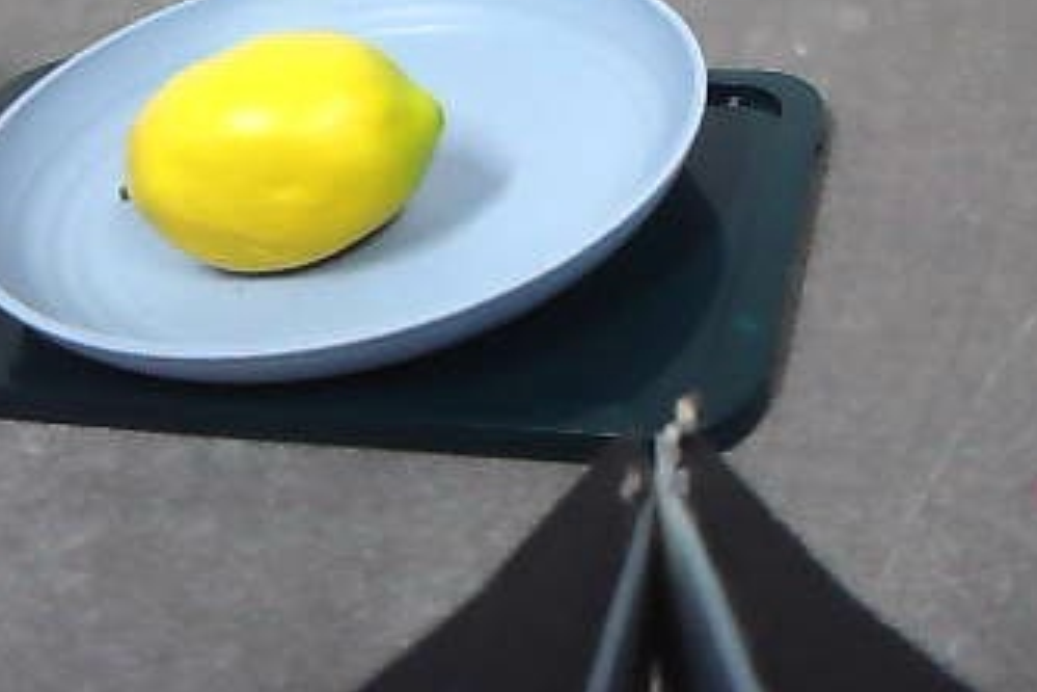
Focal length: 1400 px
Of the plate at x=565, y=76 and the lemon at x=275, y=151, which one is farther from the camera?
The plate
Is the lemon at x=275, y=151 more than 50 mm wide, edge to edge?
Yes
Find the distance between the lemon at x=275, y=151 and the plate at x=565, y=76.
10.9 cm
